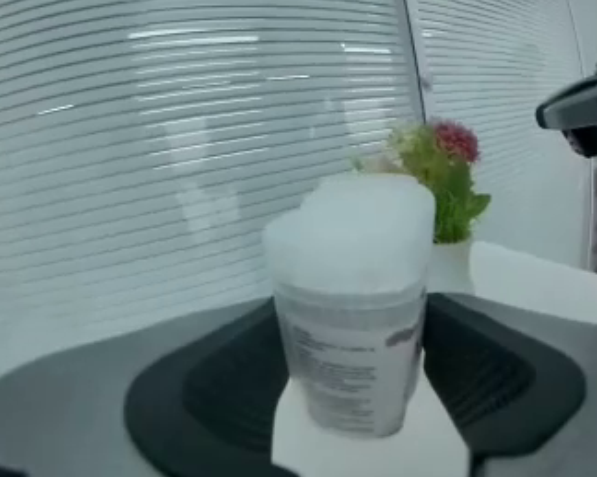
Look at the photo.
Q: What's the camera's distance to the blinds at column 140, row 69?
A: Approx. 37.0 cm
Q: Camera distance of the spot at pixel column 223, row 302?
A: Approx. 51.4 cm
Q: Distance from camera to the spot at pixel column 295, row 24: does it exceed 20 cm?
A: Yes
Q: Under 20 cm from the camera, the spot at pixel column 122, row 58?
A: No
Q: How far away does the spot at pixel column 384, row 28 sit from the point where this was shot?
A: Approx. 45.5 cm
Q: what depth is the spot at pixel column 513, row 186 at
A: Approx. 69.1 cm
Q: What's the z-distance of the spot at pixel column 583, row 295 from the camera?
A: Approx. 35.0 cm
